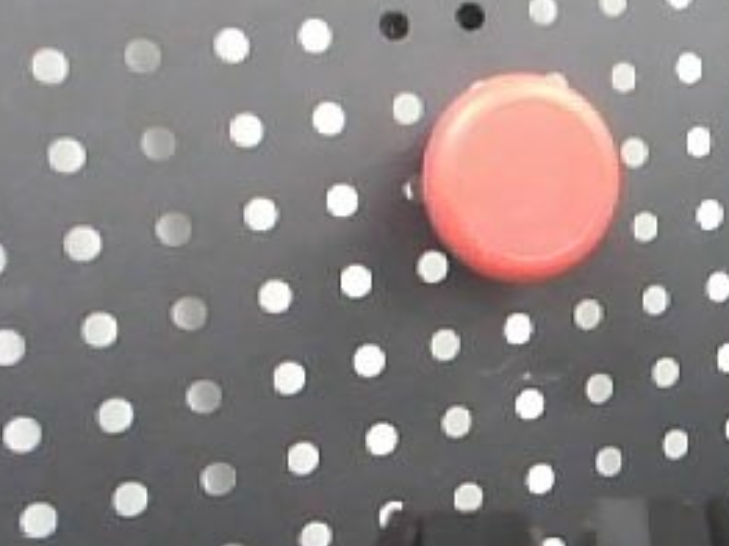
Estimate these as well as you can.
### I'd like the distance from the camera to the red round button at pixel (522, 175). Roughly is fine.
10 inches

